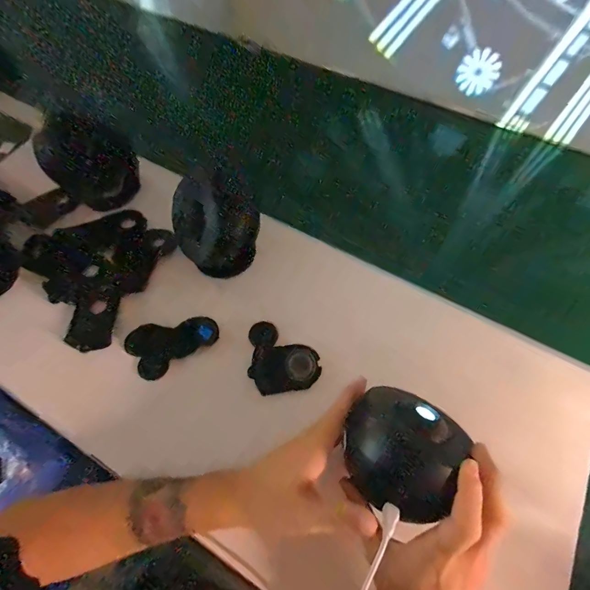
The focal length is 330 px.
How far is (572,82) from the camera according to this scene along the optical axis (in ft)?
1.772

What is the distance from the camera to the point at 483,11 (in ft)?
1.814

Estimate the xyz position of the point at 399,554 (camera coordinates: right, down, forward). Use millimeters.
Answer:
(82, 204, 257)

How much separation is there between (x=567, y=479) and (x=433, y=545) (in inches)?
9.32

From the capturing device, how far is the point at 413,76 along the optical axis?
0.651 metres

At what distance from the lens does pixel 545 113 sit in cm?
59.0

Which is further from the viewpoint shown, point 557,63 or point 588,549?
point 557,63

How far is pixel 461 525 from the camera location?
0.785 feet

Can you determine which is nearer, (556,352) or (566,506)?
(566,506)

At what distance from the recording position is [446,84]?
631 millimetres

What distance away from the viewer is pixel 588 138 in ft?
1.900

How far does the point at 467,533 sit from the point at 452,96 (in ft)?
2.349

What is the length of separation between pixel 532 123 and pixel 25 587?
3.125 ft

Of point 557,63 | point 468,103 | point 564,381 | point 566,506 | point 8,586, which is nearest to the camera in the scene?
point 8,586

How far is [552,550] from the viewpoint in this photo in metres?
0.343

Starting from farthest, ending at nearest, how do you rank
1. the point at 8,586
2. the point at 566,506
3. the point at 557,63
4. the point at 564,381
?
the point at 557,63
the point at 564,381
the point at 566,506
the point at 8,586

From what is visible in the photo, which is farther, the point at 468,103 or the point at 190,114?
the point at 468,103

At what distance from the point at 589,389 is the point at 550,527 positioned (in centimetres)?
17.4

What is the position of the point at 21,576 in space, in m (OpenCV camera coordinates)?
(-0.241, 0.249, 0.288)

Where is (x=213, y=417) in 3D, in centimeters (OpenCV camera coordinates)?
(-12.1, 18.3, 48.5)

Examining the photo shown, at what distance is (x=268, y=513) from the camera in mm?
281

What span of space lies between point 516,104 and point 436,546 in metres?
0.713

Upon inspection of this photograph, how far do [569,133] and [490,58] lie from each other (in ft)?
0.649
